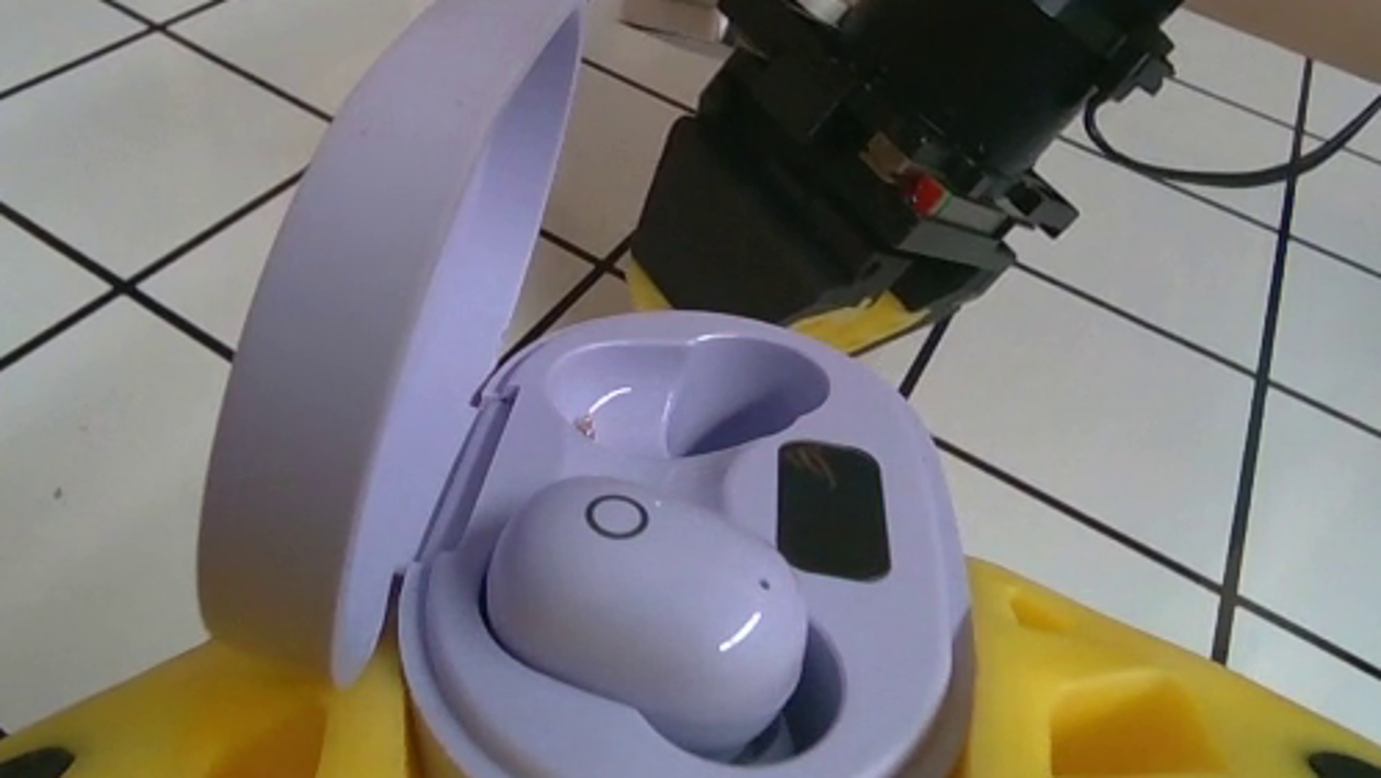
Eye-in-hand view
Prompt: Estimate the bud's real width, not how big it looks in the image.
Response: Probably around 14 mm.

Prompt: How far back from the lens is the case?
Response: About 55 mm.

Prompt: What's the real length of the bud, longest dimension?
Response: About 21 mm, I think.

